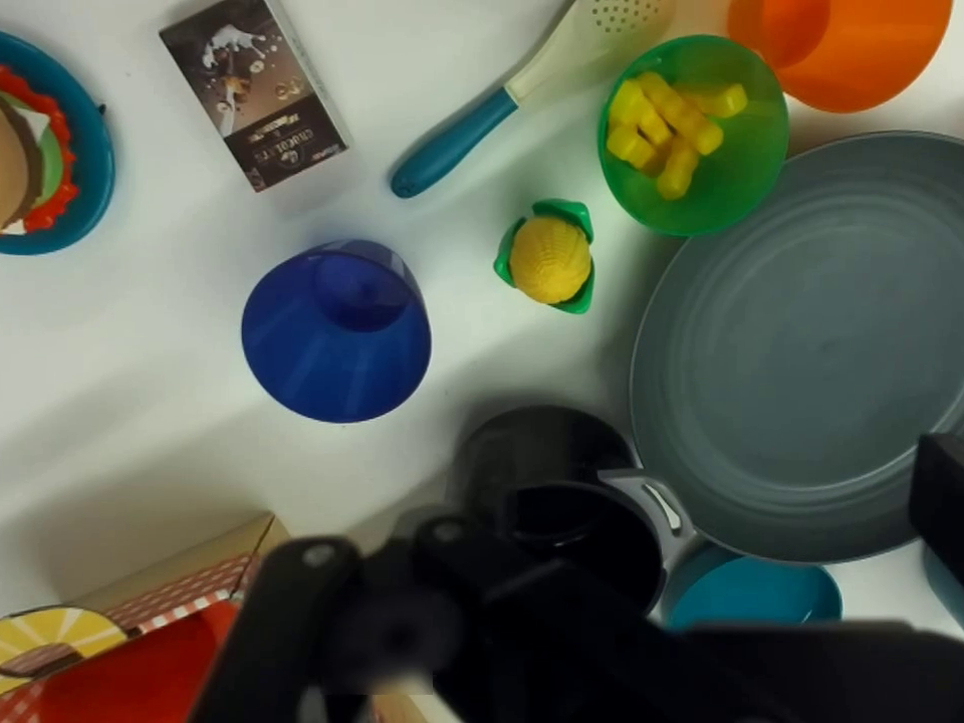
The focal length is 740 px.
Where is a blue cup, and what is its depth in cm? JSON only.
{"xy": [336, 337], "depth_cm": 38.2}
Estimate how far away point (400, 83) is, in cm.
34.7
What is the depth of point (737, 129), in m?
0.324
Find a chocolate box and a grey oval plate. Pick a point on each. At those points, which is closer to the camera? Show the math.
Chocolate box: at (260, 95), depth ≈ 32.4 cm
Grey oval plate: at (826, 341), depth ≈ 42.3 cm
Compare the depths: 32.4 < 42.3
Answer: chocolate box
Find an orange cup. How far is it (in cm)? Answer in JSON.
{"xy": [857, 50], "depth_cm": 33.4}
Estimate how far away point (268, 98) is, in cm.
32.5
